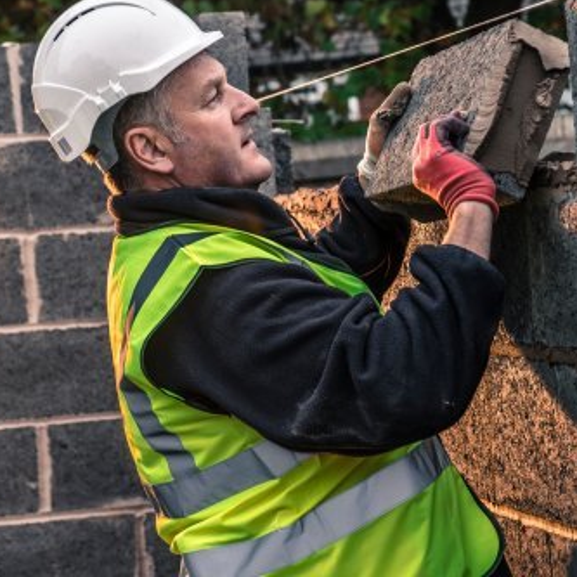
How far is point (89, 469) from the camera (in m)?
4.42
